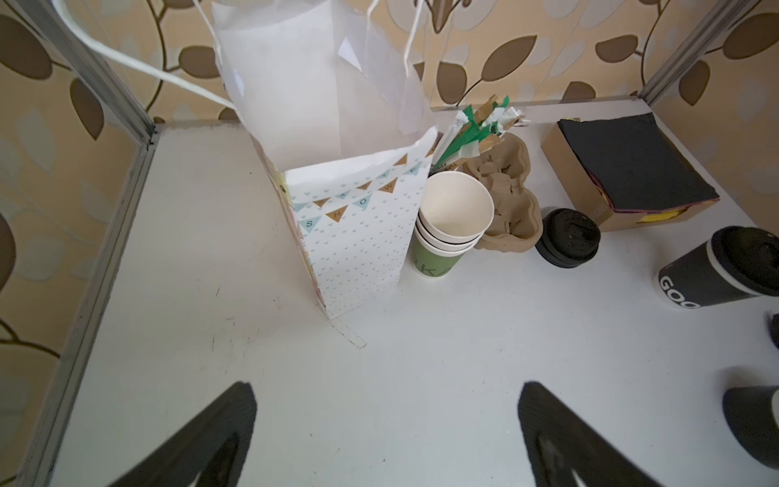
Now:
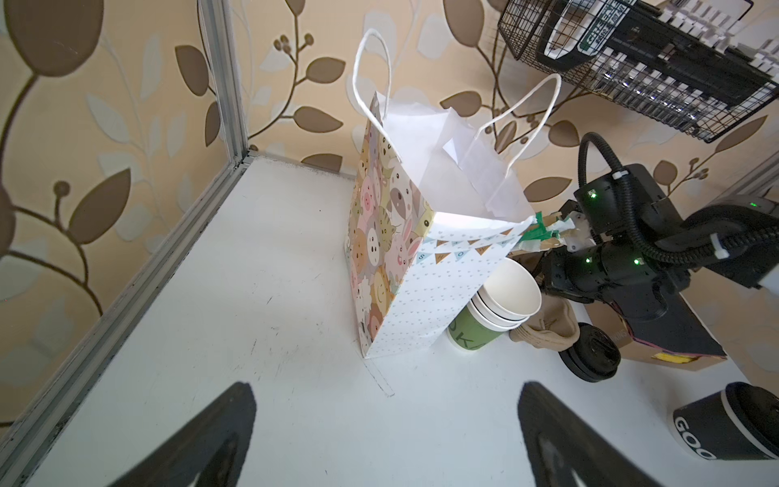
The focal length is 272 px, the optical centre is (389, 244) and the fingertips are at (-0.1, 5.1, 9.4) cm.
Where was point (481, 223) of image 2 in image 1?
[358, 164]
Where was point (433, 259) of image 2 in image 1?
[329, 219]
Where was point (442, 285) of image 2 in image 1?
[366, 237]
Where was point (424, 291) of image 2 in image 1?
[347, 250]
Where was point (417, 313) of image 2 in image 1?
[355, 269]
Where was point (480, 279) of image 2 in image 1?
[409, 214]
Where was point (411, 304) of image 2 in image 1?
[341, 265]
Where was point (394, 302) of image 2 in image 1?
[316, 272]
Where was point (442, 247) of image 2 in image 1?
[329, 205]
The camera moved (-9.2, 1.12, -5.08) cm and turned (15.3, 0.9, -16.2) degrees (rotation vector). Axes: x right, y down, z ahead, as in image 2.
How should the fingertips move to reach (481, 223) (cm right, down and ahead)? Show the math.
Match in image 1: (358, 164)
Lens distortion: small
With the camera's turn undone = (358, 164) rotated by (-15.3, -0.9, 16.2) degrees = (368, 232)
Disparity in x = 368 − 481 = -113 px
Pixels from centre = 368 − 389 = -21 px
Depth = (focal length × move right − pixels from centre × move ahead) ÷ disparity = (272 × (-9.2) − (-21) × (-5.08)) ÷ (-113) = (-2502.4 − 106.68) ÷ (-113) = -2609.08 ÷ (-113) = 23.1 cm
Right of the camera ≈ 7.9 cm
Down from the camera ≈ -1.6 cm
From the fingertips = (right, down, depth) − fingertips = (7.9, -1.6, 23.1) − (-0.1, 5.1, 9.4) = (8.0, -6.7, 13.7) cm
Between the fingers? no
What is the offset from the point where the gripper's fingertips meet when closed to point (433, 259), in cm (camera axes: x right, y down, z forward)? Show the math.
Match in image 1: (329, 219)
Lens distortion: small
With the camera's turn undone = (329, 219) rotated by (-15.3, -0.9, 16.2) degrees = (323, 275)
Disparity in x = 323 − 433 = -110 px
Pixels from centre = 323 − 389 = -66 px
Depth = (focal length × move right − pixels from centre × move ahead) ÷ disparity = (272 × (-9.2) − (-66) × (-5.08)) ÷ (-110) = (-2502.4 − 335.28) ÷ (-110) = -2837.68 ÷ (-110) = 25.8 cm
Right of the camera = (x − centre x) × depth ÷ focal length = (433 − 389) × 25.8 ÷ 272 = 4.2 cm
Down from the camera = (y − centre y) × depth ÷ focal length = (259 − 244) × 25.8 ÷ 272 = 1.4 cm
From the fingertips = (right, down, depth) − fingertips = (4.2, 1.4, 25.8) − (-0.1, 5.1, 9.4) = (4.3, -3.7, 16.4) cm
Between the fingers? no
